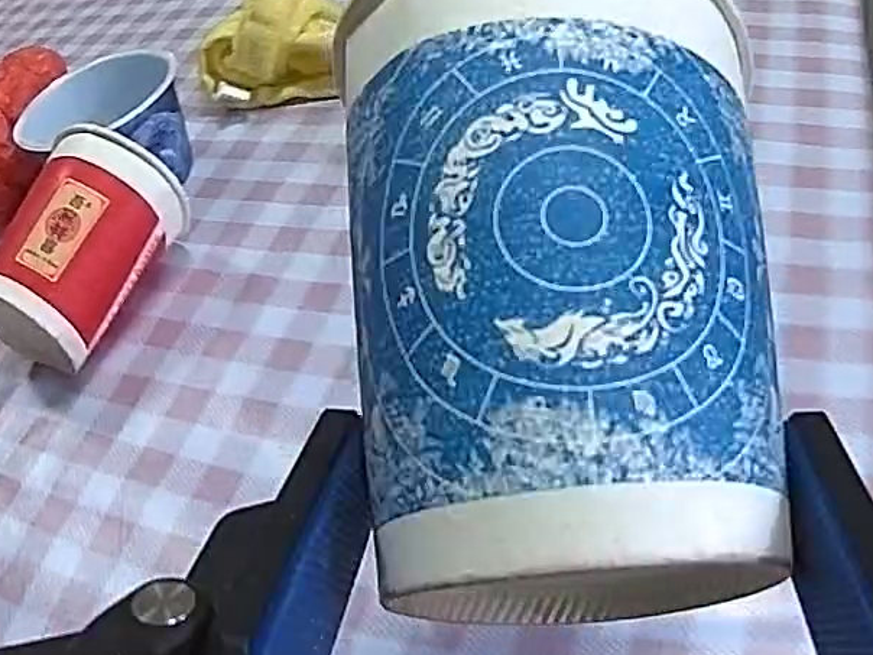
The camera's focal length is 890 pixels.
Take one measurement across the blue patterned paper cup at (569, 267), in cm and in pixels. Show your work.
Physical span ~ 4.9 cm
Opposite edges: (355, 285), (764, 251)
Apparent span = sqrt((764 - 355)**2 + (285 - 251)**2) = 410 px
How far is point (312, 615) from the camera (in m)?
0.08
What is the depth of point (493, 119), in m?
0.10
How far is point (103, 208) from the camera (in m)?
0.30
